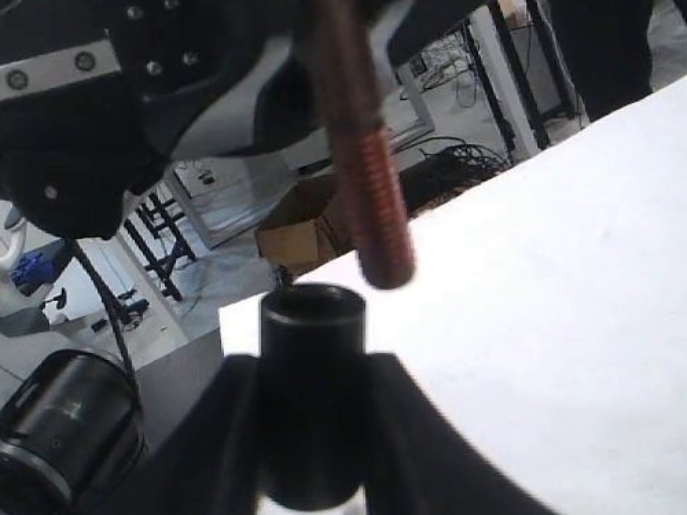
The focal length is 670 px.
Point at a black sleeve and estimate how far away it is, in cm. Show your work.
Location: (313, 392)
Endpoints: (311, 283), (311, 511)
Size in pixels = 511 - 283 = 228 px
Actual size ~ 3.6 cm
Depth = focal length * actual size / size in pixels = 670 * 3.6 / 228 = 10.6 cm
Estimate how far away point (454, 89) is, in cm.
319.9
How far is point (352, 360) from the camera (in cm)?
10.7
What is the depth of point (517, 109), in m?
1.961
